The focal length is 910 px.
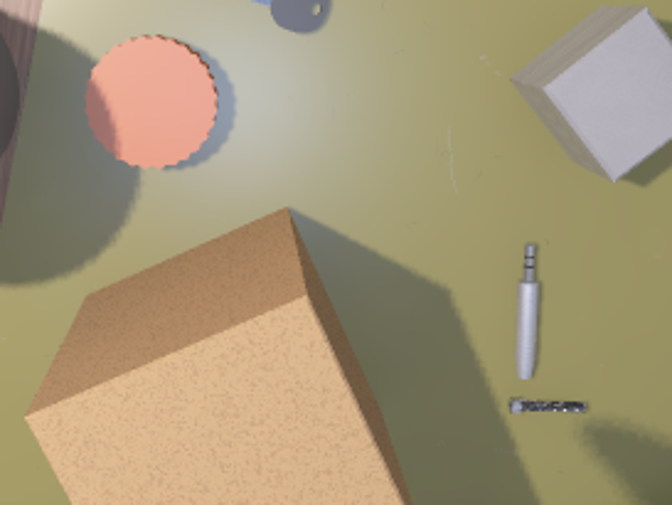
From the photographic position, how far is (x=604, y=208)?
0.33 meters

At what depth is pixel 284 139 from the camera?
1.031ft

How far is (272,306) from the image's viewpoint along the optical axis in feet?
0.75

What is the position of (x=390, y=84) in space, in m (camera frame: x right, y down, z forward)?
(0.018, -0.057, 0.313)

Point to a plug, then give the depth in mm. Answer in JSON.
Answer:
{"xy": [525, 316], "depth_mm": 334}

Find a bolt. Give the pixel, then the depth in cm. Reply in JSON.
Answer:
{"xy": [545, 405], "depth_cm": 34.7}

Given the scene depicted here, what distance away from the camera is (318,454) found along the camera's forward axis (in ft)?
0.78

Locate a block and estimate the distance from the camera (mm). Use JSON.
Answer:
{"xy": [614, 89], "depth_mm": 283}

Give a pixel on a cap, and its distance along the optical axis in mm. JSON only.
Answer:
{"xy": [151, 102], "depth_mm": 292}

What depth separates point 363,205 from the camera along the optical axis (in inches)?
12.74

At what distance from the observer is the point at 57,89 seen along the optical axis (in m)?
0.30

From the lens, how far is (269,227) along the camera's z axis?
0.30 metres

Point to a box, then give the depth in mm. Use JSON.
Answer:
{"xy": [230, 432], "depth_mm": 234}

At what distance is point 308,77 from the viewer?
1.014 feet
